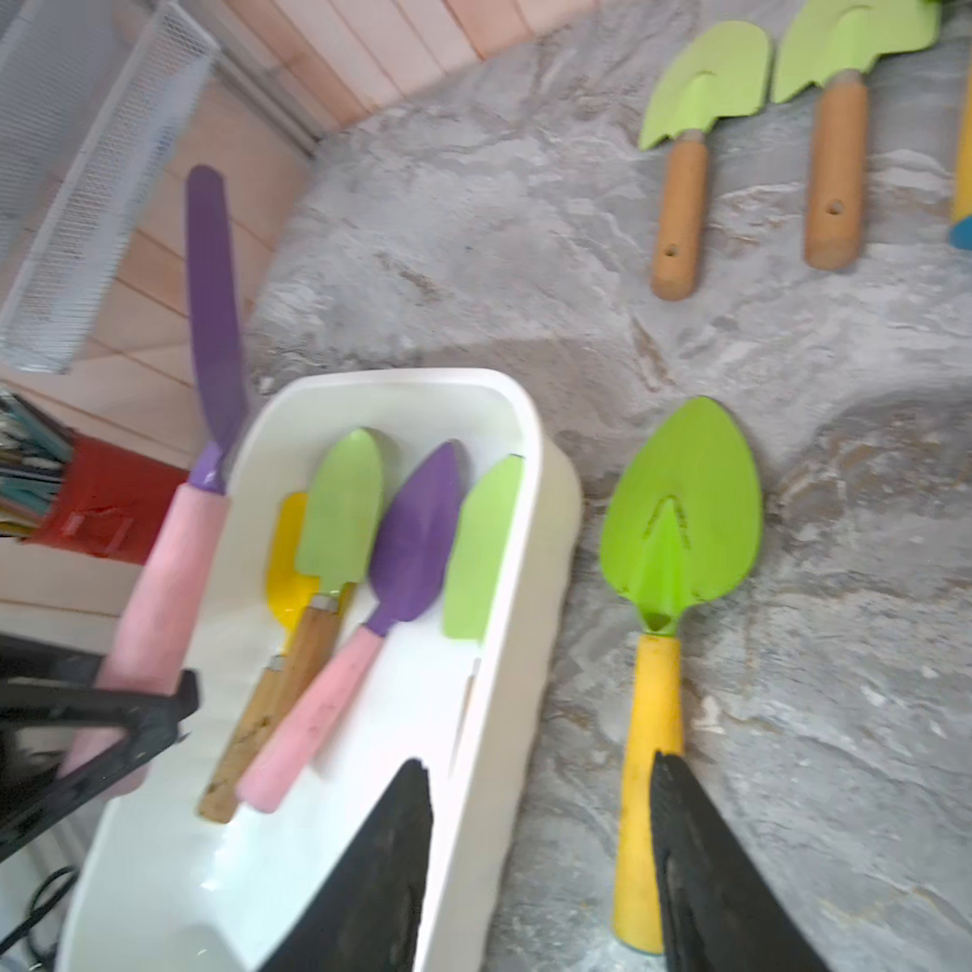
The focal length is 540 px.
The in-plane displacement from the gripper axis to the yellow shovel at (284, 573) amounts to 17.6 cm left and 12.4 cm down.
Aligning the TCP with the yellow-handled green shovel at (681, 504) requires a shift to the right.
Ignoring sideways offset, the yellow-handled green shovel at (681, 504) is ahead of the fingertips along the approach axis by 14.1 cm.
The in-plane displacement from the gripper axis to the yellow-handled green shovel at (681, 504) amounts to 5.6 cm right and 2.4 cm down.
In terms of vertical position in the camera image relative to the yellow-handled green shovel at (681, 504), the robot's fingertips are further down.
